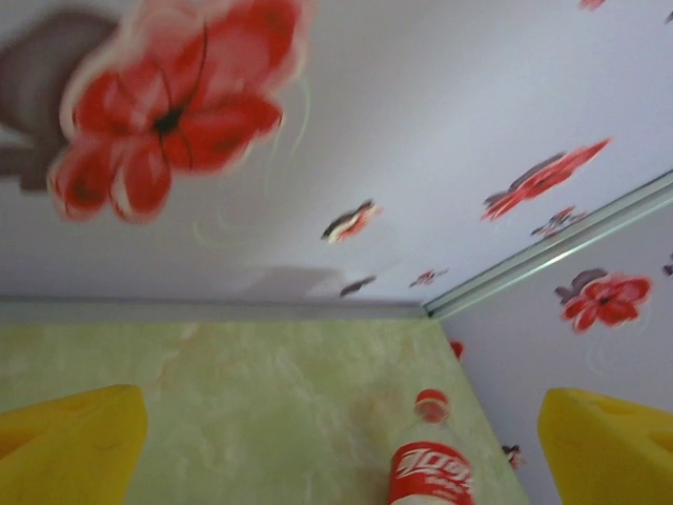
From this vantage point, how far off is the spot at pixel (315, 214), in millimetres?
It's roughly 249mm from the lens.
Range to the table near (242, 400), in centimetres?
I'd estimate 25.1cm.
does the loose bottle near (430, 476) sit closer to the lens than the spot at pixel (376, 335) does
yes
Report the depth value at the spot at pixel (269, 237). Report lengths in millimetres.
The spot at pixel (269, 237) sits about 249mm away.
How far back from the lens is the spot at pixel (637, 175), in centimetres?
49.4cm.
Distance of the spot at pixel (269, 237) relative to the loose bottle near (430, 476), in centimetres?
roughly 20.0cm
